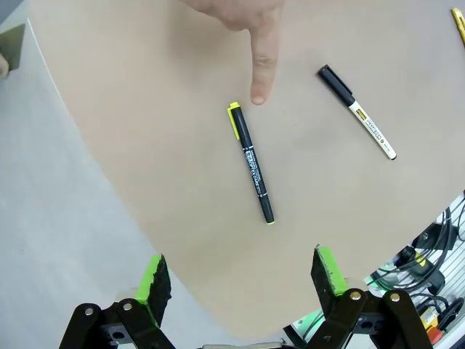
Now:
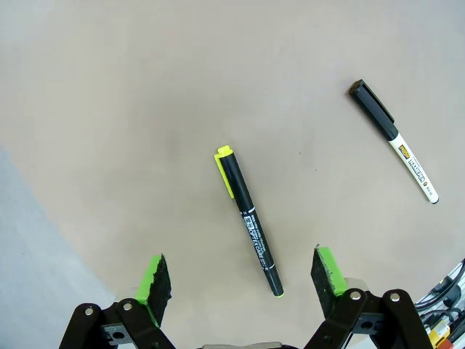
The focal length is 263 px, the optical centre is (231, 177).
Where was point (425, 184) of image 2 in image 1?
[382, 141]
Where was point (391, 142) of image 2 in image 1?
[350, 107]
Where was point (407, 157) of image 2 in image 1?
[364, 118]
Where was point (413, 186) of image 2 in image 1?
[372, 144]
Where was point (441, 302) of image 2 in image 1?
[424, 286]
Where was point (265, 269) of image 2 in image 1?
[260, 196]
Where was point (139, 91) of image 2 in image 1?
[179, 65]
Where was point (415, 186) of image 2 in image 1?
[374, 144]
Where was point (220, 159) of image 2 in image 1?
[231, 110]
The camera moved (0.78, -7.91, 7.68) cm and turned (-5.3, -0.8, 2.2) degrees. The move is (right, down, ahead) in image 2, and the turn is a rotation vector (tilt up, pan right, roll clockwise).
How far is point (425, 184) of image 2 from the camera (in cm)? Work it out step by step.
Match in image 1: (382, 141)
Lens distortion: too large to triangulate
Estimated depth ~ 18.7 cm
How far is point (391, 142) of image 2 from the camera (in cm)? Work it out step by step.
Match in image 1: (350, 107)
Lens distortion: too large to triangulate
Estimated depth ~ 17.7 cm
